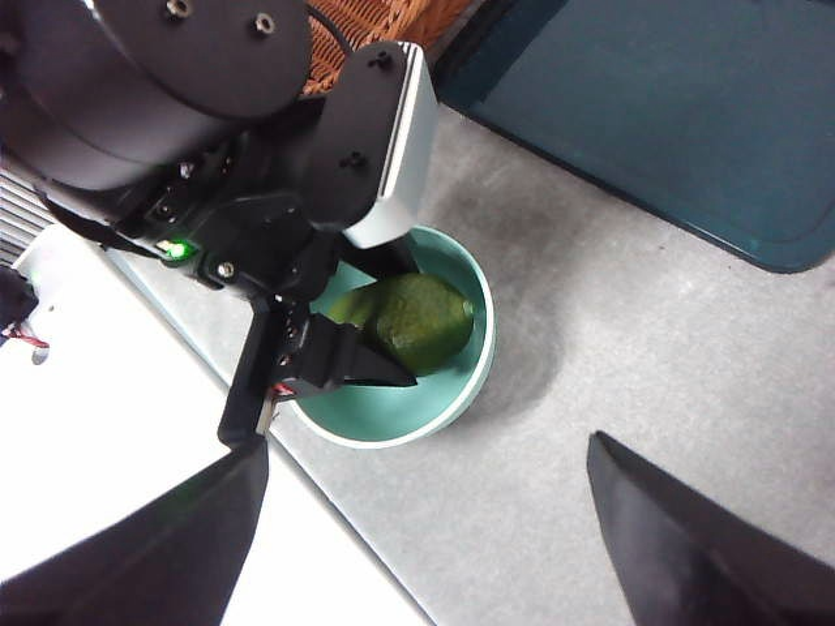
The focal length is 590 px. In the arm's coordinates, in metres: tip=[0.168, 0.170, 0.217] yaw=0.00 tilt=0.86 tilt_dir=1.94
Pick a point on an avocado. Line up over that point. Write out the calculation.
Avocado: pixel (415, 320)
Going straight down, the gripper lands at: (580, 519)
Gap right in the image ≈ -0.057 m
Gap up in the image ≈ 0.084 m
Image right, in the arm's axes = (cos(yaw), sin(yaw)) = (cos(0.00), sin(0.00)) = (1.000, 0.000)
Image up, in the arm's axes = (-sin(yaw), cos(yaw)) = (0.000, 1.000)
Move = gap right * image right + gap up * image up = -0.057 * (1.000, 0.000) + 0.084 * (0.000, 1.000) = (-0.057, 0.084) m
Goal = tip + move = (0.168, 0.170) + (-0.057, 0.084) = (0.111, 0.254) m
Length of the move = sqrt((-0.057)^2 + 0.084^2) = 0.102 m
Lined up before moving (within 0.02 m)? 0.102 >= 0.02, so no
